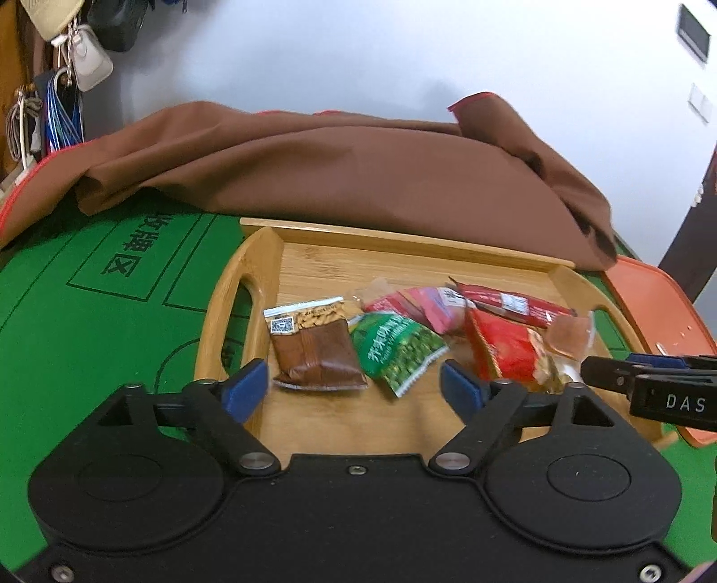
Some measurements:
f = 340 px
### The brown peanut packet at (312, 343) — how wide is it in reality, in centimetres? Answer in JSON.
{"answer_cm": 4.6}

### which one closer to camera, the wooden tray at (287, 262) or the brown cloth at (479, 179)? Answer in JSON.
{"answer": "wooden tray"}

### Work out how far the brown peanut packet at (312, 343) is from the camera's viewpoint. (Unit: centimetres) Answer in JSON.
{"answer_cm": 19.8}

